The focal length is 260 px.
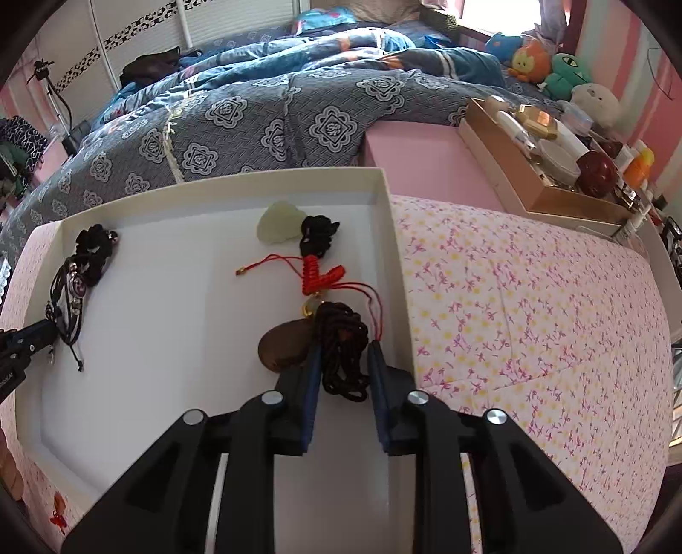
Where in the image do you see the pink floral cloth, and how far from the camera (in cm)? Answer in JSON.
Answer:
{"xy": [533, 298], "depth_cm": 14.7}

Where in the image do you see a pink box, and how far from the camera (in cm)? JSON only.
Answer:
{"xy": [417, 157], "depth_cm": 34.8}

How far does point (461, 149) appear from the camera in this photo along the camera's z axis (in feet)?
1.21

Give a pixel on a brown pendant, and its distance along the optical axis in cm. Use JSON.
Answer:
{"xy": [281, 349], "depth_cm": 12.4}

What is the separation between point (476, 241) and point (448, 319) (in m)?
0.07

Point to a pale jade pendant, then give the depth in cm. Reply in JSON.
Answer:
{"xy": [275, 223], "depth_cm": 16.5}

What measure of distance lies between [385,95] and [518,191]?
265 millimetres

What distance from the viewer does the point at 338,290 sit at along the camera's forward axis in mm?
148

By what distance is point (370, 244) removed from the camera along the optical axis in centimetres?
16.2

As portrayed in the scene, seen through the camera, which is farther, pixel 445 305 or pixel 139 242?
pixel 139 242

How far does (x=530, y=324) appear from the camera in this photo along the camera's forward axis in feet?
0.45

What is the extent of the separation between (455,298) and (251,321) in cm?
12.1

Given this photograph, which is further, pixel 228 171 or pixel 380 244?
pixel 228 171

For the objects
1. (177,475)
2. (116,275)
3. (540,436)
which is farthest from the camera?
(116,275)

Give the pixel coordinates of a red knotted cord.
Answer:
(310, 278)

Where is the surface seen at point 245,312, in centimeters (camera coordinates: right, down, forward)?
(-5.5, 1.9, 14.4)

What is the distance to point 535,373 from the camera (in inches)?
4.86

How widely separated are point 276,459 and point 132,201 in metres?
0.21

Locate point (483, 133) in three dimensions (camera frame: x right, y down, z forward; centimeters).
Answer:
(22.1, -22.8, 31.8)

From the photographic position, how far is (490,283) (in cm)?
15.2

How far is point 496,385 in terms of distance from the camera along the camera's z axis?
0.12 metres

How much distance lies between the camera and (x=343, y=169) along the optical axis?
0.503 feet
